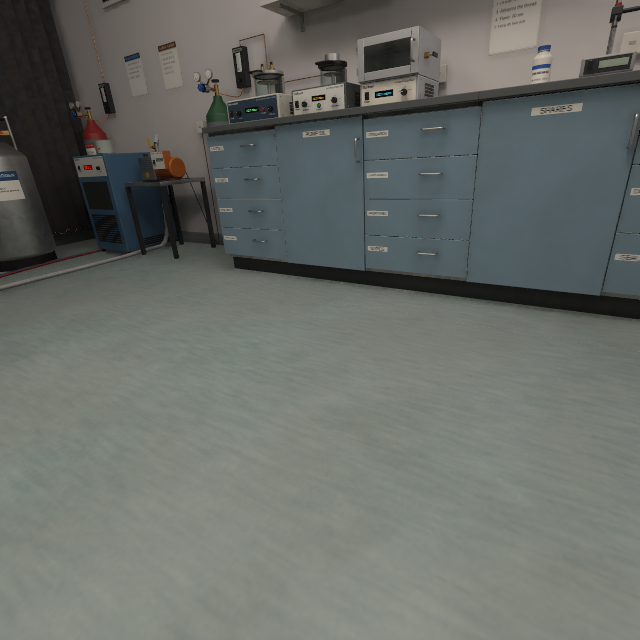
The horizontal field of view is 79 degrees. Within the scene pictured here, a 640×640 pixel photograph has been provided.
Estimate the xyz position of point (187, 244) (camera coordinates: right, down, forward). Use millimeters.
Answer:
(-1231, -701, 3582)

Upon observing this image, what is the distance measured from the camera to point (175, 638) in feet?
2.01

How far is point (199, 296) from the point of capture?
2171mm

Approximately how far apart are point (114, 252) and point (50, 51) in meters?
1.90

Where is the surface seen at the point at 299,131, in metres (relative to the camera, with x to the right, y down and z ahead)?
(-0.105, -0.965, 1.976)

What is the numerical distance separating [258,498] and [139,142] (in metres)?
3.71

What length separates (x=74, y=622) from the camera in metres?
0.64

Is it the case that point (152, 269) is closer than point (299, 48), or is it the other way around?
point (299, 48)

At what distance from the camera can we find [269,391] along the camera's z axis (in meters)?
1.25

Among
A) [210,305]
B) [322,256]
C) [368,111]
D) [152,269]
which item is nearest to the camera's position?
[368,111]

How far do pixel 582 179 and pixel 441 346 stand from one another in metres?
0.81

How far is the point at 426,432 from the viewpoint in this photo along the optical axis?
1020 mm

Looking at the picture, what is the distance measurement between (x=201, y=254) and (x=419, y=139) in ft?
6.72

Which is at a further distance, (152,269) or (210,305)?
(152,269)

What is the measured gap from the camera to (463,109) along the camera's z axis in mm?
1562

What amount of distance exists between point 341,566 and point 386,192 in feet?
5.22

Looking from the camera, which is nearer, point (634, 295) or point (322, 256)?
point (634, 295)

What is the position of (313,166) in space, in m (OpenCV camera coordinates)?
(-0.034, -0.798, 2.006)

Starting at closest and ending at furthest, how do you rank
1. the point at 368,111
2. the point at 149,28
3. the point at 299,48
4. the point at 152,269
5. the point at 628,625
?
the point at 628,625
the point at 368,111
the point at 299,48
the point at 152,269
the point at 149,28

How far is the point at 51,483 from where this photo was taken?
0.94 m

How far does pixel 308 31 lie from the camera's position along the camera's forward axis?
2.39 m

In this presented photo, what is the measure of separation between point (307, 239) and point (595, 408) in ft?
5.14

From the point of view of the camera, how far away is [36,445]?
106.9cm
